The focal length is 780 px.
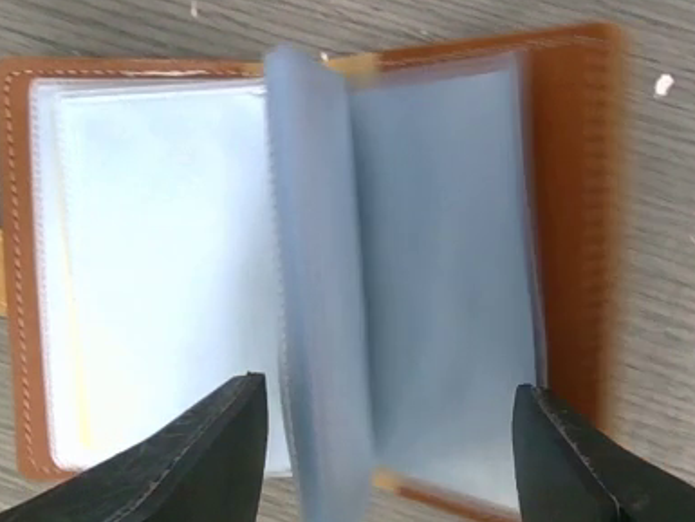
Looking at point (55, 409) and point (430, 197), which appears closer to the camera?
point (430, 197)

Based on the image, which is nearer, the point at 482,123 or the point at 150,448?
the point at 150,448

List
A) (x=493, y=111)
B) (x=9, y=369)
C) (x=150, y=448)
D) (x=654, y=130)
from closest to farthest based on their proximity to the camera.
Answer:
(x=150, y=448), (x=493, y=111), (x=654, y=130), (x=9, y=369)

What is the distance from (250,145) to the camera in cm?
16.9

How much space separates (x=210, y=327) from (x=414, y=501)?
71 mm

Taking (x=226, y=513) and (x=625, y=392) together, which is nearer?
(x=226, y=513)

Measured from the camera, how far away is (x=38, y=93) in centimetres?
17.7

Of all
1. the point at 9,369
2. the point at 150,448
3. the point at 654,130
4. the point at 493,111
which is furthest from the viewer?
the point at 9,369

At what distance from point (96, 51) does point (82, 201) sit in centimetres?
4.7

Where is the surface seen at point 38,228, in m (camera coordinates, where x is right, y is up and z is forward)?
(-0.071, 0.007, 0.185)

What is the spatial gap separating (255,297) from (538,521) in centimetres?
8.3

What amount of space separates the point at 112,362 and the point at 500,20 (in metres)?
0.122

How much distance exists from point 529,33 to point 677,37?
34 mm

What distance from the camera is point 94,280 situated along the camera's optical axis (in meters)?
0.183

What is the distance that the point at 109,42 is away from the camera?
0.204m

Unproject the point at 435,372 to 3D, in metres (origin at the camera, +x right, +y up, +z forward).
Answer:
(0.018, -0.022, 0.152)

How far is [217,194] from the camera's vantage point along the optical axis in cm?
17.3

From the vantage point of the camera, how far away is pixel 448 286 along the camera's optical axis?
14.8 cm

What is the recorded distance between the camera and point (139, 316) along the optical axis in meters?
0.182

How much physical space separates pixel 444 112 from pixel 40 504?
0.092 metres

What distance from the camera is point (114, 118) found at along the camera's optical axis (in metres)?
0.173

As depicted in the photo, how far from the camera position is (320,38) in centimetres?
19.4

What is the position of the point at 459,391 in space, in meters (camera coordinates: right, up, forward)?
(0.022, -0.026, 0.151)
